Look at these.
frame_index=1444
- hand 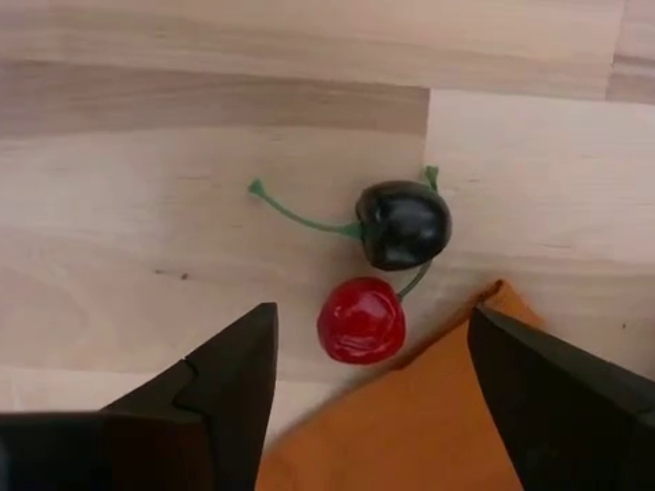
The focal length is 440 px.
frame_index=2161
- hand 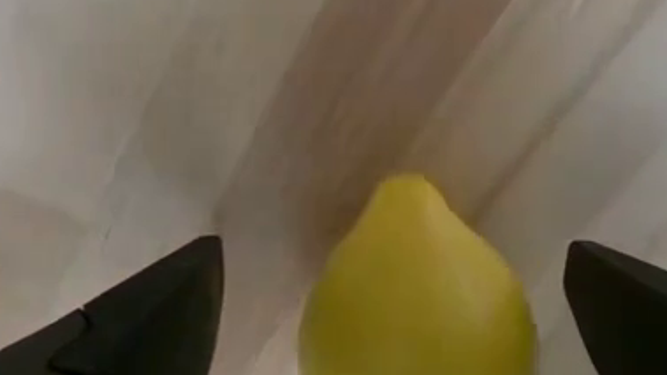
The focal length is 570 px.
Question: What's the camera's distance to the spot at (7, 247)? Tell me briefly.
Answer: About 11.7 centimeters from the camera.

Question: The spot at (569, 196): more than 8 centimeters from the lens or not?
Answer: Yes

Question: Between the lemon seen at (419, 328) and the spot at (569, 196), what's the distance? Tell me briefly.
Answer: They're about 5.5 centimeters apart.

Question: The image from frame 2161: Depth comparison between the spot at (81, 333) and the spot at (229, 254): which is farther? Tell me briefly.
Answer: I think the spot at (229, 254).

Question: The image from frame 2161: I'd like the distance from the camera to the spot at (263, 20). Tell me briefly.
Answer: 10.0 centimeters or so.

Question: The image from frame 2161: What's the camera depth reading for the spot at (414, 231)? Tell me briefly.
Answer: Looks like 9.7 centimeters.

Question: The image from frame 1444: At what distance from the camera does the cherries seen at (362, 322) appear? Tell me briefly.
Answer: I'd say 12.1 centimeters.

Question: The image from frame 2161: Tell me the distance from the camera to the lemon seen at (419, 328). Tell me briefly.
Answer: 9.3 centimeters from the camera.

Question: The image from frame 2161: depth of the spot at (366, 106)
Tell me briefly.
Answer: I'd say 11.1 centimeters.

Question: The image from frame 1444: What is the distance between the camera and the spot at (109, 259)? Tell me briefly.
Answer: Around 13.5 centimeters.

